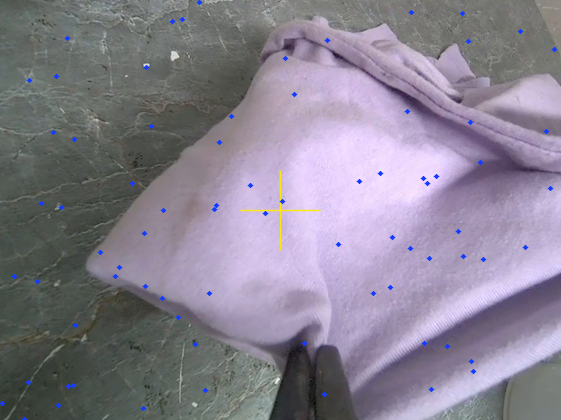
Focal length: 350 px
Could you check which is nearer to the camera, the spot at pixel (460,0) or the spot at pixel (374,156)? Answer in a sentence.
That's the spot at pixel (374,156).

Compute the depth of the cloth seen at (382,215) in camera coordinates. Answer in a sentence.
That's 11.4cm.

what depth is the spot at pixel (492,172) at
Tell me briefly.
12.3cm, roughly.

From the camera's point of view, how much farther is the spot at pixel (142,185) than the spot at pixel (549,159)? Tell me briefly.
5.1cm farther.

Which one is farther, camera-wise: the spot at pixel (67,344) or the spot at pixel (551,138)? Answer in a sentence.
The spot at pixel (67,344) is deeper.

